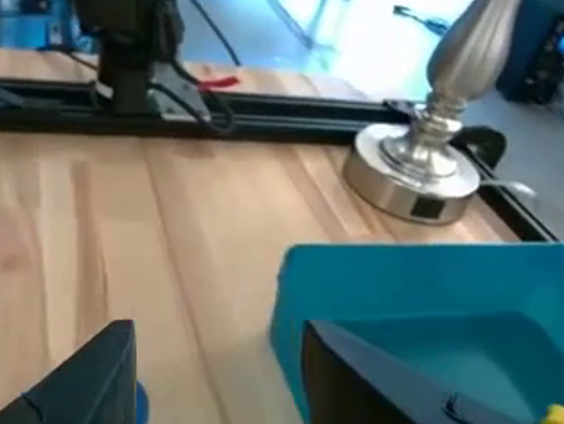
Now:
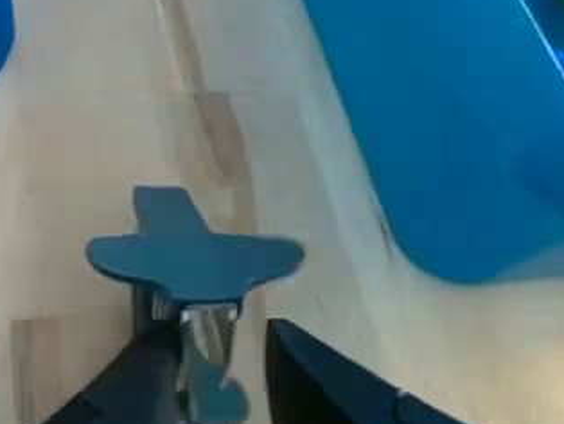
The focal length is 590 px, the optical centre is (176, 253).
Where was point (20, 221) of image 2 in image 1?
out of view
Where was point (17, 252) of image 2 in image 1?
out of view
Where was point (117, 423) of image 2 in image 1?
on the gripper
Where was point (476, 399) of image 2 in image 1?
out of view
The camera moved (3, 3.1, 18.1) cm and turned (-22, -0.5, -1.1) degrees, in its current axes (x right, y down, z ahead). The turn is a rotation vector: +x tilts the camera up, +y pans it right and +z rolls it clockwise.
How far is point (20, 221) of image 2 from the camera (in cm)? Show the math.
Match in image 1: out of view, so can't triangulate
Estimated depth ≈ 14.3 cm
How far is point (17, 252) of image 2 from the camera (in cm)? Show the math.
Match in image 1: out of view, so can't triangulate
Estimated depth ≈ 13.9 cm
